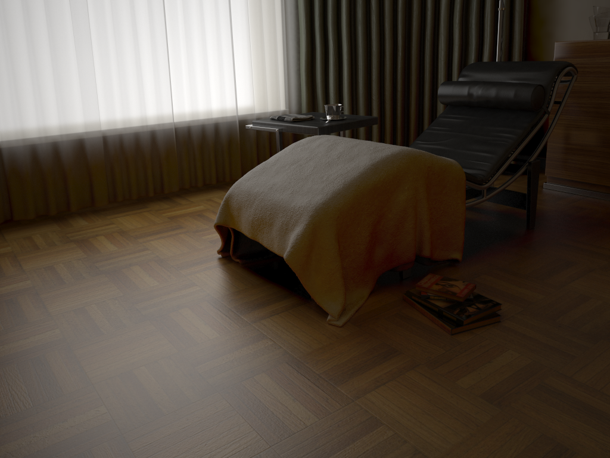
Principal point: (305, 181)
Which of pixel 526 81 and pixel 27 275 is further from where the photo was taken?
pixel 526 81

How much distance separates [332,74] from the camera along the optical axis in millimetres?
3724

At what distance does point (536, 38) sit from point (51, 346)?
346cm

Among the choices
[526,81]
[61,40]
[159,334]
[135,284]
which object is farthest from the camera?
[61,40]

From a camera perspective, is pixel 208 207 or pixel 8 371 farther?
pixel 208 207

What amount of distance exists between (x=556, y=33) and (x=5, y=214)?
3.59 metres

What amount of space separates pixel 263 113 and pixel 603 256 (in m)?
2.31

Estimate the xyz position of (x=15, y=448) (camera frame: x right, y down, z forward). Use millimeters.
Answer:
(-685, 629, 1243)

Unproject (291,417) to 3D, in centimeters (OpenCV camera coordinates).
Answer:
(-3, 59, 131)

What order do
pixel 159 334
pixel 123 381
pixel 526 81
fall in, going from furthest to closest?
pixel 526 81
pixel 159 334
pixel 123 381

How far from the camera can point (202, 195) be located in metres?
3.43

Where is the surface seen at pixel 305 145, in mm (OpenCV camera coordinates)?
(1, -159, 2302)

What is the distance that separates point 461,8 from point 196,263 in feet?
8.11

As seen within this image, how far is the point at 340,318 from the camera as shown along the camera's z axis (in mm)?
1770

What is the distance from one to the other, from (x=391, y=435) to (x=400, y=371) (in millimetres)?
260

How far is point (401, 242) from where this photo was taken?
6.58 feet

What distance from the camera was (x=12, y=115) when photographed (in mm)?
2789

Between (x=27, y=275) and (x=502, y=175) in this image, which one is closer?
(x=27, y=275)

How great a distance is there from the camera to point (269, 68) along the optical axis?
12.2ft

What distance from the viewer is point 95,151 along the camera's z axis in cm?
306

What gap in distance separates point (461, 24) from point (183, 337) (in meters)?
2.83

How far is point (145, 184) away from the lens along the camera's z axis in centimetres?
331

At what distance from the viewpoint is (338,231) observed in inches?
71.7
